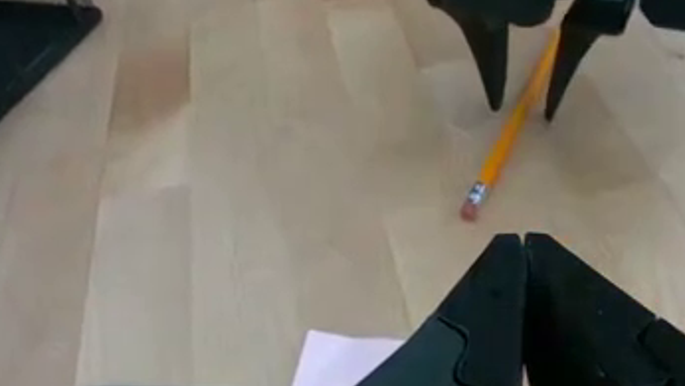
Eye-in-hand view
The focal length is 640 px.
Does the gap between the lens and the spot at (x=402, y=256) exceed 16 cm? Return JSON.
Answer: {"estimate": true}
Is the spot at (x=373, y=115) nearer the camera than the spot at (x=620, y=264) is? Return JSON.
Answer: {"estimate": false}
Who's closer to the camera, the spot at (x=143, y=232) or the spot at (x=361, y=38)? Return JSON.
Answer: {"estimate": "spot at (x=143, y=232)"}
What distance separates the spot at (x=444, y=66) from the camera (centimeters)? Return JSON.
Answer: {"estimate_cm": 39.4}
Determine whether the spot at (x=438, y=224) is positioned at a distance of less than 17 cm from the camera. Return JSON.
Answer: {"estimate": false}
